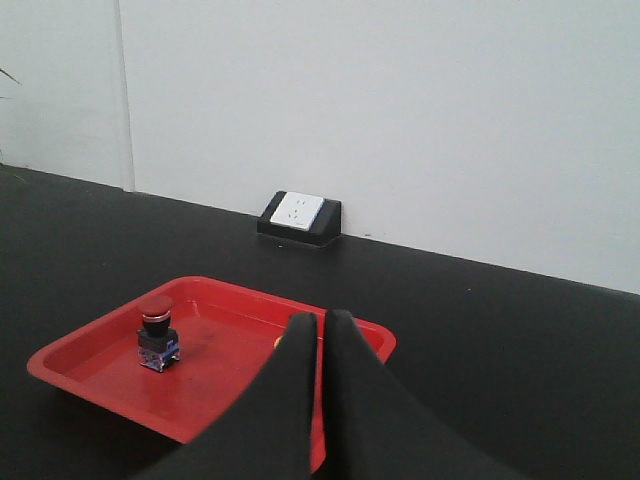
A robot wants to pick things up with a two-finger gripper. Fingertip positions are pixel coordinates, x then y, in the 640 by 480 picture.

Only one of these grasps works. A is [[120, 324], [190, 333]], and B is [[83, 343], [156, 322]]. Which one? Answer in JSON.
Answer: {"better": "A", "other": "finger_hits_object"}

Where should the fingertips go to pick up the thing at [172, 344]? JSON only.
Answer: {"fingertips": [[130, 330], [184, 323]]}

